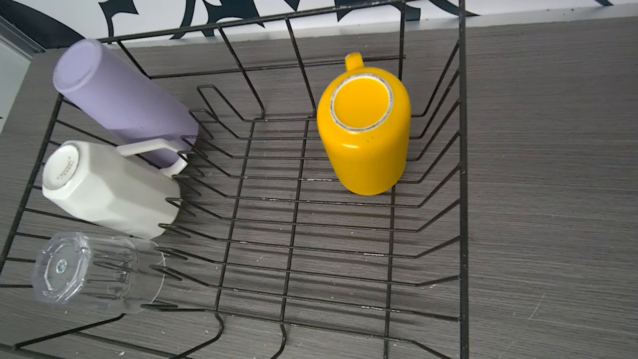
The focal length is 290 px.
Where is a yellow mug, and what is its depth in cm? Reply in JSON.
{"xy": [365, 101], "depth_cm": 23.9}
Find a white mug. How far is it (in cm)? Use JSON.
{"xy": [107, 190], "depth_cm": 28.2}
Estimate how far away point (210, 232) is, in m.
0.37
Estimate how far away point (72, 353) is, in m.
0.38
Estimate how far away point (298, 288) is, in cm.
33.2
